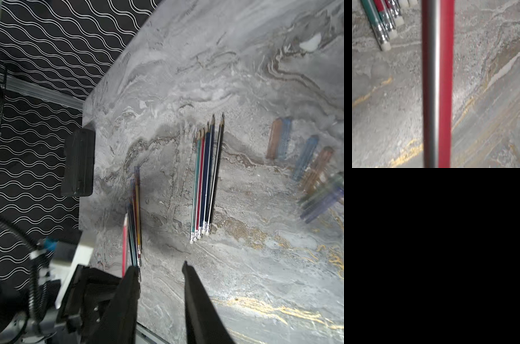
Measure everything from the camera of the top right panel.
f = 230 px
depth order pixel (404, 91) vs pixel (492, 62) - farther ... Pixel (492, 62).
depth order pixel (360, 71) vs pixel (490, 18) - farther ... Pixel (490, 18).
depth order pixel (477, 158) vs pixel (412, 140) - farther ... Pixel (477, 158).
